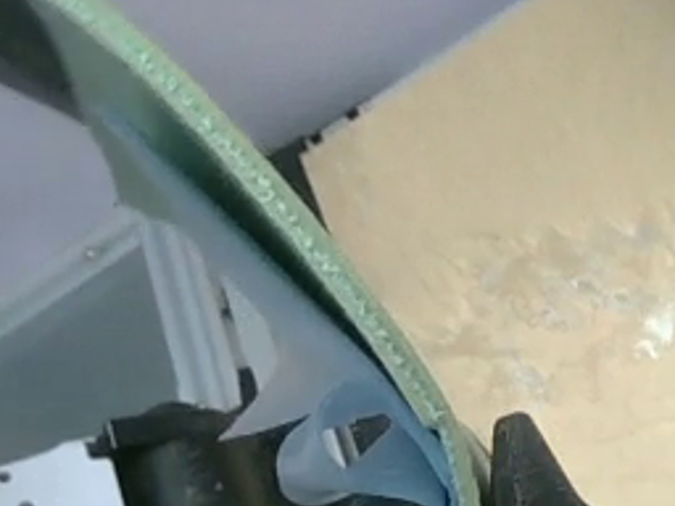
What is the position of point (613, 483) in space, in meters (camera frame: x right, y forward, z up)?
(0.134, 0.488, -0.112)

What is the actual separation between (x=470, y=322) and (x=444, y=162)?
107 millimetres

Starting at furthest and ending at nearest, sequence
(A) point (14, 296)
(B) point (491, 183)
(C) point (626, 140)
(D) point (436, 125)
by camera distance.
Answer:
(A) point (14, 296), (D) point (436, 125), (B) point (491, 183), (C) point (626, 140)

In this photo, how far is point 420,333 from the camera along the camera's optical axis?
0.583 m

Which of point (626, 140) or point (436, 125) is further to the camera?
point (436, 125)

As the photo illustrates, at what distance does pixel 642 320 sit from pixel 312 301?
1.430 ft

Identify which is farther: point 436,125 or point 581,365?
point 436,125

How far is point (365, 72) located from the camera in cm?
69.2

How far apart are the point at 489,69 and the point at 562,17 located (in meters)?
0.054

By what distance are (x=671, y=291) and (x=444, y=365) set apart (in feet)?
0.430

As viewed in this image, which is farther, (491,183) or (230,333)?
(230,333)

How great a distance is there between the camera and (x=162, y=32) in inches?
24.92

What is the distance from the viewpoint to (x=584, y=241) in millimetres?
548

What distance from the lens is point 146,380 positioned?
2.226 ft

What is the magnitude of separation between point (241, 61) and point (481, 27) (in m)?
0.152

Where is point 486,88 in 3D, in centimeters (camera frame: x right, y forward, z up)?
(9.1, 62.5, 9.9)

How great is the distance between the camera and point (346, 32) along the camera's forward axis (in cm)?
66.6

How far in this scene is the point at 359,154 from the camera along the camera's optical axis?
0.659 metres

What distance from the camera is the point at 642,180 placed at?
21.39 inches

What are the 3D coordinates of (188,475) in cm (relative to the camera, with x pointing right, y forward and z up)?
(-6.3, 45.3, -9.6)

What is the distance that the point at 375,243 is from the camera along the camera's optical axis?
24.62 inches

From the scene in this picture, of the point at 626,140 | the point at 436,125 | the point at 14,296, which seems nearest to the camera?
the point at 626,140

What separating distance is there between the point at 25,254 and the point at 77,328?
2.68 inches
